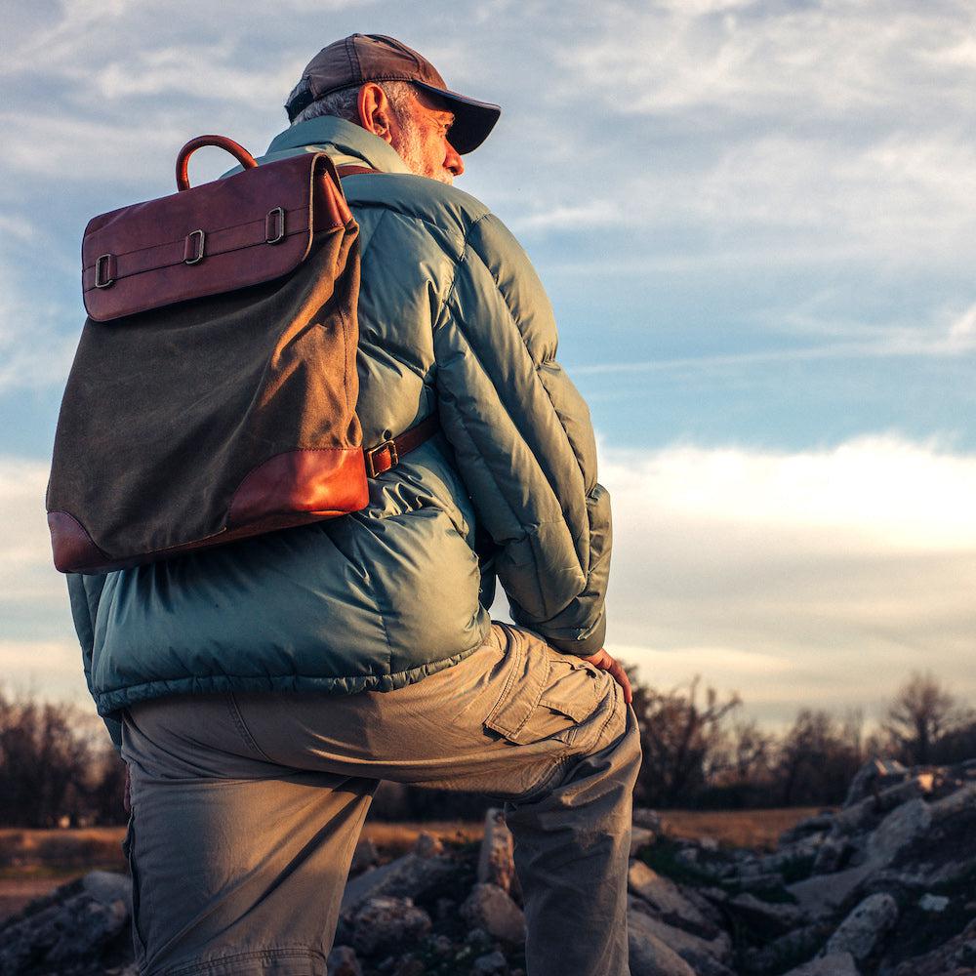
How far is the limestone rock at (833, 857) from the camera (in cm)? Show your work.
Edge pixels: (815, 856), (851, 856)
Physical size ≈ 20.3 cm
Apparent size = 851 - 815 = 36 px
Focal length ≈ 1150 px
Depth = focal length × physical size / apparent size = 1150 × 20.3 / 36 = 648.5 cm
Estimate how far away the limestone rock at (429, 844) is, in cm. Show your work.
Edge pixels: (414, 848), (443, 848)
Physical size ≈ 15.4 cm
Apparent size = 443 - 414 = 29 px
Depth = focal length × physical size / apparent size = 1150 × 15.4 / 29 = 610.7 cm
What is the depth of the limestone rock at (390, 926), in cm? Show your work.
Edge pixels: (350, 924), (431, 924)
Physical size ≈ 36.3 cm
Apparent size = 431 - 350 = 81 px
Depth = focal length × physical size / apparent size = 1150 × 36.3 / 81 = 515.4 cm
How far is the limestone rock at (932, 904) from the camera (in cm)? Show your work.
Edge pixels: (918, 901), (948, 906)
Physical size ≈ 12.6 cm
Apparent size = √((948 - 918)² + (906 - 901)²) = 30 px
Depth = focal length × physical size / apparent size = 1150 × 12.6 / 30 = 483.0 cm
